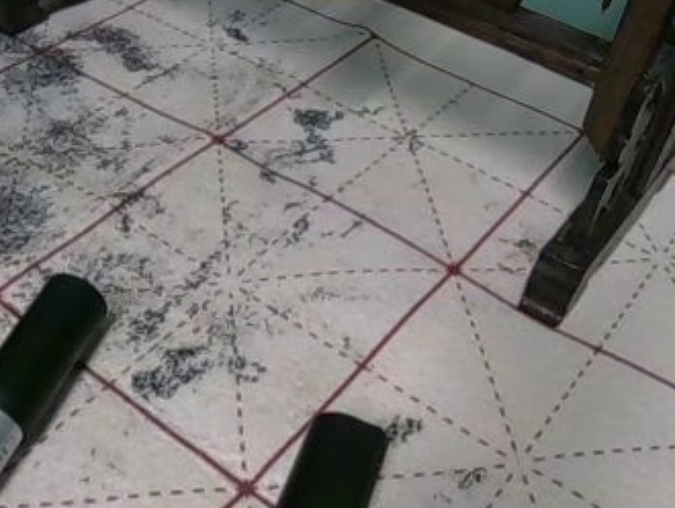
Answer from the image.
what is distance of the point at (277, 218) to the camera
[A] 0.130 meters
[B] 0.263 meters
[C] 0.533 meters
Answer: B
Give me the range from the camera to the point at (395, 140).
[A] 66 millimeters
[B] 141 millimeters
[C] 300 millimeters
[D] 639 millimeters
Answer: C
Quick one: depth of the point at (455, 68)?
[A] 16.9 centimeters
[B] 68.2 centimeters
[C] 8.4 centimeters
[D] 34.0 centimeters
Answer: D
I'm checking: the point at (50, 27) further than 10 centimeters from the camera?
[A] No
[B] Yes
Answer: B
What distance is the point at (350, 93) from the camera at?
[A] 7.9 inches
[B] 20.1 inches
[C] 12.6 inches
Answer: C
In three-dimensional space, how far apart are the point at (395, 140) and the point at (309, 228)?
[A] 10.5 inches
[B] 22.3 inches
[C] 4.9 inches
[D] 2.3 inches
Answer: D
